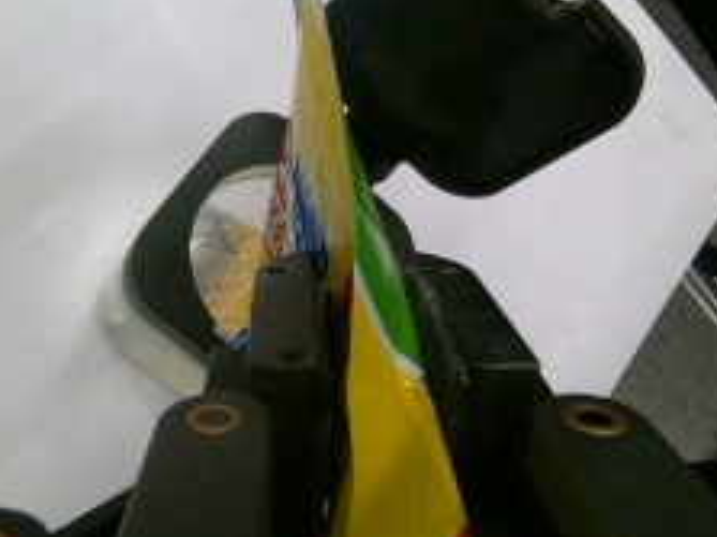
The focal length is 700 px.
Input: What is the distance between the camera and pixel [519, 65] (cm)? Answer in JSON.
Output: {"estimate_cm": 17.9}
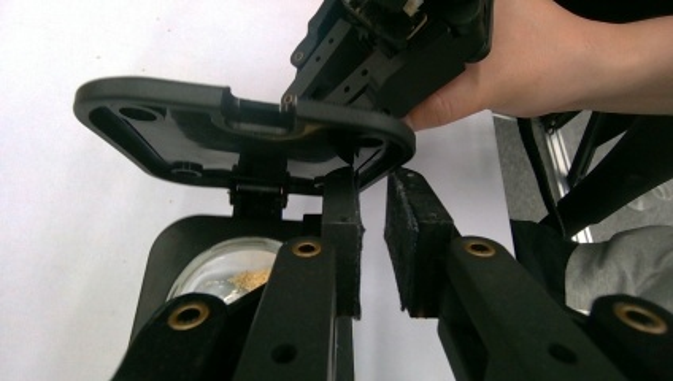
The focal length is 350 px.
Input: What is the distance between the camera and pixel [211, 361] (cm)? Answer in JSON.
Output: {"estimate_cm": 5.2}
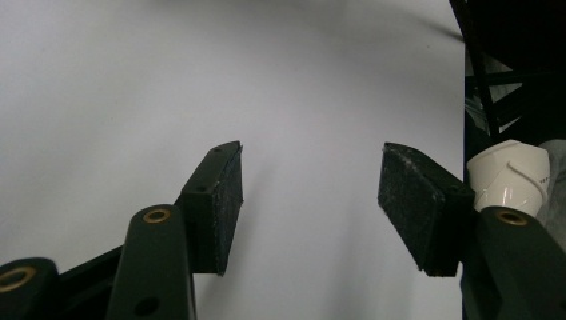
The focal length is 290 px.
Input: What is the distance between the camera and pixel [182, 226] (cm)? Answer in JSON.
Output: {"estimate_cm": 6.6}
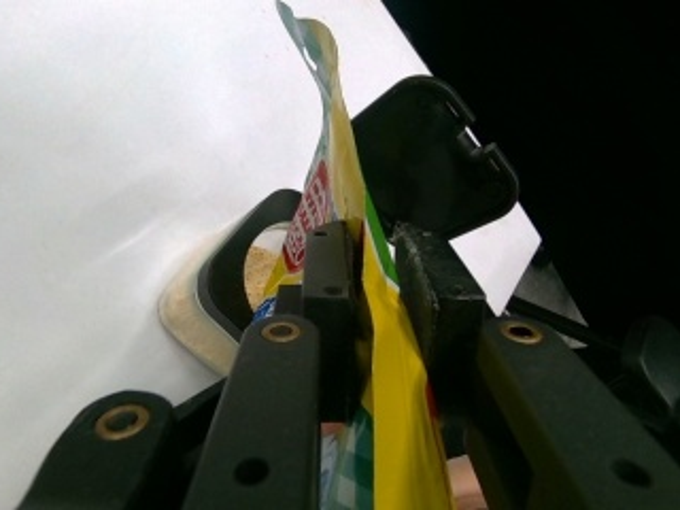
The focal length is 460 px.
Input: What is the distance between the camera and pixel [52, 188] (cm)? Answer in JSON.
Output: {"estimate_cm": 23.3}
